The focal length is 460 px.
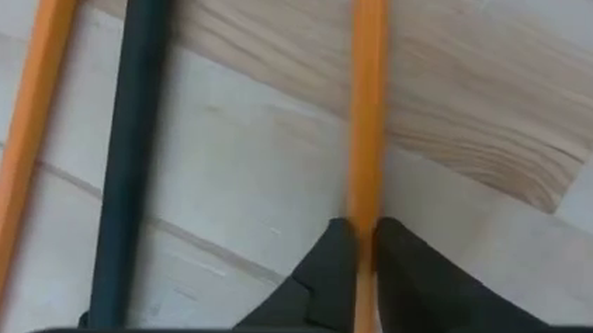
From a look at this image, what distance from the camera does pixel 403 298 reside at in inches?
2.92

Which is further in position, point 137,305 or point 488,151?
point 137,305

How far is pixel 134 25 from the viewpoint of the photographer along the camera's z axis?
9.2 cm

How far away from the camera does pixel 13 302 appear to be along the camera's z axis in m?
0.122

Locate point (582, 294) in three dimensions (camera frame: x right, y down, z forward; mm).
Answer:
(61, 27, 95)

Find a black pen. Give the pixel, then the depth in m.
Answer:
(132,142), 0.099 m

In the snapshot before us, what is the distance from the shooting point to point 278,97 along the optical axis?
9.5 centimetres

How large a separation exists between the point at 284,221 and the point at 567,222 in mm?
59

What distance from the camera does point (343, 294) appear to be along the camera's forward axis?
0.224 feet

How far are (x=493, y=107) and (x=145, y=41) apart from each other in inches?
2.77

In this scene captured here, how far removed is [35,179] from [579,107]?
11.9 centimetres

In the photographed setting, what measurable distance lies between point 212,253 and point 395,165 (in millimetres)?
47

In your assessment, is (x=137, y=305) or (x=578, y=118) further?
(x=137, y=305)

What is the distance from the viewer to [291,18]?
0.295 ft

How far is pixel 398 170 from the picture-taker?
0.094m

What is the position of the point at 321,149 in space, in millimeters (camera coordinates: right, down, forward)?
(5, -4, 96)

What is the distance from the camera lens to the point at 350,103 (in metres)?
0.092
